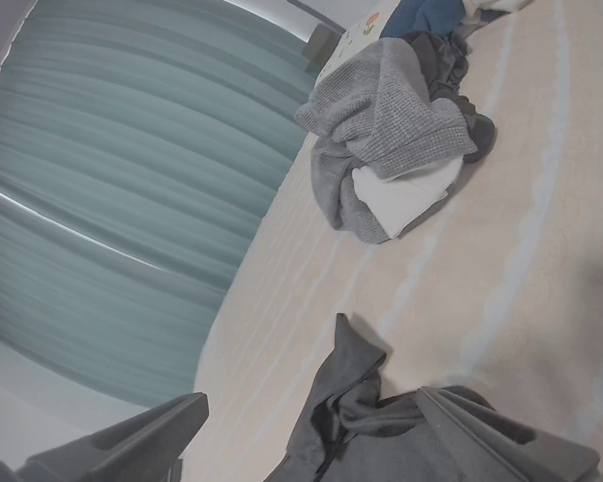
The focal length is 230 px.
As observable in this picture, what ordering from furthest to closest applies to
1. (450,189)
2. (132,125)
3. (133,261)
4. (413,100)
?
(133,261) → (132,125) → (450,189) → (413,100)

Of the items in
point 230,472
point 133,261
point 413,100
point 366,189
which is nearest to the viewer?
point 413,100

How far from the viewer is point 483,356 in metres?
0.101

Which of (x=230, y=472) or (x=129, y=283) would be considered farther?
(x=129, y=283)

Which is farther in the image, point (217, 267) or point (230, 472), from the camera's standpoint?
point (217, 267)

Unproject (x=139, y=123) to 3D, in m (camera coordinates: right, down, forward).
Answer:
(-0.937, -0.719, 1.125)

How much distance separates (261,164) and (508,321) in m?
1.425

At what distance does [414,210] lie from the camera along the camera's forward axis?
0.627 feet

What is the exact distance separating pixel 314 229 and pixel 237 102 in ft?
3.968

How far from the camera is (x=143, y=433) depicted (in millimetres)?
45

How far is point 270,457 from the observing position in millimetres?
219

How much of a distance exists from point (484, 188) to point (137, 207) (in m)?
1.594

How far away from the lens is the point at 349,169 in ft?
0.911

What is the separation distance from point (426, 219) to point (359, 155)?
85 millimetres

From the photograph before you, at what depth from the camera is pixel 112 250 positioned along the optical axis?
125.3cm

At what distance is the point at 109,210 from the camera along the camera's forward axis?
1196 millimetres

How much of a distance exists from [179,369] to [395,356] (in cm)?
207.2

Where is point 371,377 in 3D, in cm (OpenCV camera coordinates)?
(5.5, 10.5, 15.3)

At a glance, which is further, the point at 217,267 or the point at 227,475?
the point at 217,267

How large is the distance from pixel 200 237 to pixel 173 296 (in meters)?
0.480

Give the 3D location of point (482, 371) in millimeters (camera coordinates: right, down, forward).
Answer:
(107, 72, 97)

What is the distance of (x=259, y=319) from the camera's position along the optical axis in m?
0.505

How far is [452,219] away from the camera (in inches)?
6.76
